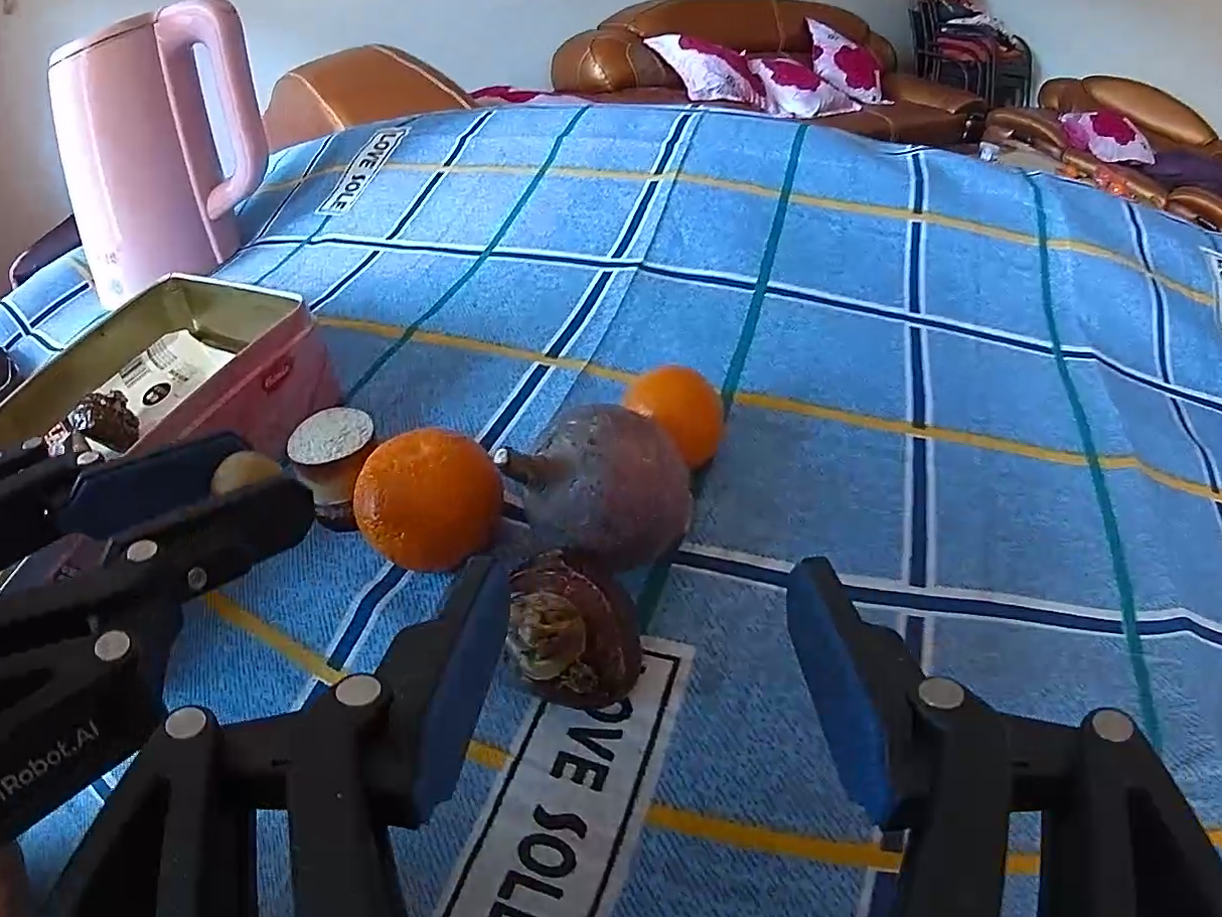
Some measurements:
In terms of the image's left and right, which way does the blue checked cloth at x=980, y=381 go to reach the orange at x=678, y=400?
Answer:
Left
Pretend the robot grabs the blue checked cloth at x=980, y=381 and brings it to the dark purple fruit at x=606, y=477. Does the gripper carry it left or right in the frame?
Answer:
Left
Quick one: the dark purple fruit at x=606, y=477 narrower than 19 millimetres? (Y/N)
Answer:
N
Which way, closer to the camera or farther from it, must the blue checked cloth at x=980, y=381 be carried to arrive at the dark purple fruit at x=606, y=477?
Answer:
Closer
